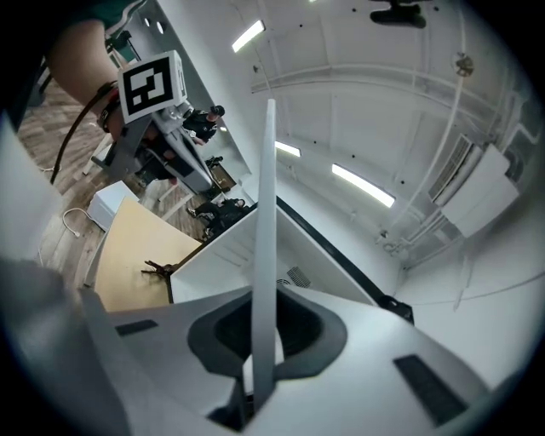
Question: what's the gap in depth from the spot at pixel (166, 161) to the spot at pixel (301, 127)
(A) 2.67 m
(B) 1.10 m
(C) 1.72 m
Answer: (A)

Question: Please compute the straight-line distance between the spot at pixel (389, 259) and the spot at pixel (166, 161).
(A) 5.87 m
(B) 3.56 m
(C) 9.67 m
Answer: (B)

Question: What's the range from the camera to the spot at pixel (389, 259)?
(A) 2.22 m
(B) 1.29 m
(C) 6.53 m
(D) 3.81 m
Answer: (A)

